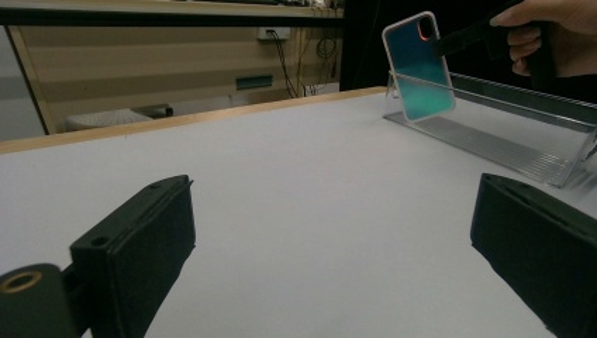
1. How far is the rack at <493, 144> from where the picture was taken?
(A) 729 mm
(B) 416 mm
(B)
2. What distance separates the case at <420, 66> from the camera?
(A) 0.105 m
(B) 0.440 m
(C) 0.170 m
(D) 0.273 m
(B)
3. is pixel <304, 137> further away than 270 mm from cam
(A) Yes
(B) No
(A)
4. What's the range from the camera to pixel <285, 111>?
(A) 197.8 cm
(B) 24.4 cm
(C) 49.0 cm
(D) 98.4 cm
(C)
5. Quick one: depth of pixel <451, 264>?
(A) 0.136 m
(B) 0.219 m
(B)
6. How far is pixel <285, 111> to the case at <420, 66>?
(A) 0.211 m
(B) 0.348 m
(A)
